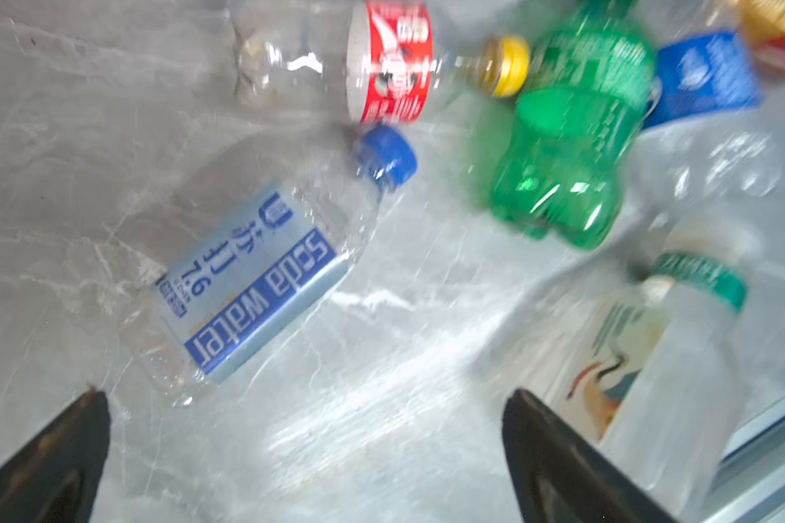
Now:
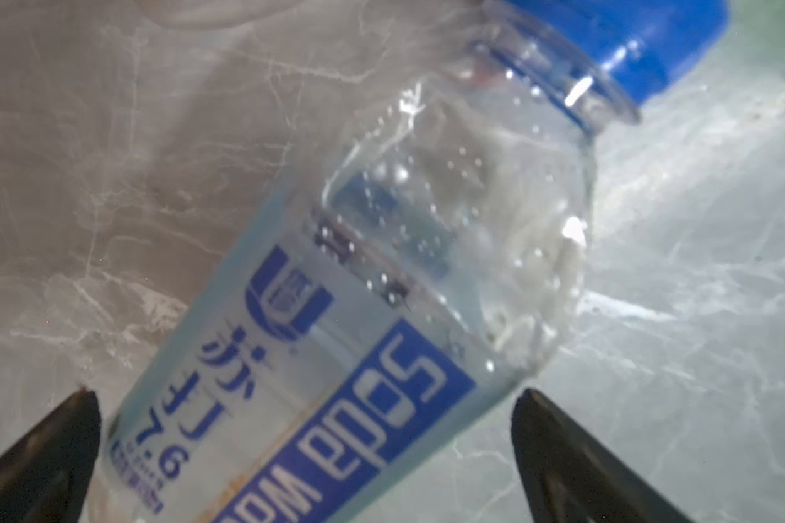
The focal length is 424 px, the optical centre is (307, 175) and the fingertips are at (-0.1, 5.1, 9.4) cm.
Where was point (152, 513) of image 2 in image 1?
[178, 317]
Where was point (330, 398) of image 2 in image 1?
[283, 255]
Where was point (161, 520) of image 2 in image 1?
[182, 320]
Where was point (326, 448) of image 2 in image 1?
[276, 279]
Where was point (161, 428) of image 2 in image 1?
[199, 268]
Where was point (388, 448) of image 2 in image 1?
[302, 280]
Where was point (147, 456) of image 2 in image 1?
[187, 284]
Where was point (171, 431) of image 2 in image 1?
[205, 269]
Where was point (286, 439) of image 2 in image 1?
[260, 274]
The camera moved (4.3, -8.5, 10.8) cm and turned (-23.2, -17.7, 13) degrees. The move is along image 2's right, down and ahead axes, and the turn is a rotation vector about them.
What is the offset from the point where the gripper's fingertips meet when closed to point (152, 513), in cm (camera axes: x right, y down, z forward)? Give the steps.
Same point in image 1: (178, 317)
Lens distortion: small
Without the rotation = (178, 317) rotated by (23.2, 17.7, -13) degrees = (330, 147)
Parallax in y = 147 - 513 = -366 px
Pixels from centre = 147 - 175 = -28 px
Depth = (focal length * move down - pixels from centre * move ahead) / parallax = (424 * (-8.5) - (-28) * 10.8) / (-366) = (-3604 - (-302.4)) / (-366) = -3301.6 / (-366) = 9.0 cm
Right of the camera: about -3.3 cm
Down from the camera: about 6.8 cm
Offset = (right, down, depth) - fingertips = (-3.3, 6.8, 9.0) - (-0.1, 5.1, 9.4) = (-3.2, 1.7, -0.4) cm
Would the fingertips close on that exact spot? maybe
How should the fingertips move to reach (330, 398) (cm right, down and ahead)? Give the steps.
Same point in image 1: (283, 255)
Lens distortion: small
Without the rotation = (283, 255) rotated by (23.2, 17.7, -13) degrees = (417, 69)
Parallax in y = 69 - 398 = -329 px
Pixels from centre = 69 - 175 = -106 px
Depth = (focal length * move down - pixels from centre * move ahead) / parallax = (424 * (-8.5) - (-106) * 10.8) / (-329) = (-3604 - (-1144.8)) / (-329) = -2459.2 / (-329) = 7.5 cm
Right of the camera: about 0.4 cm
Down from the camera: about 3.7 cm
Offset = (right, down, depth) - fingertips = (0.4, 3.7, 7.5) - (-0.1, 5.1, 9.4) = (0.5, -1.4, -1.9) cm
Would the fingertips close on that exact spot? no
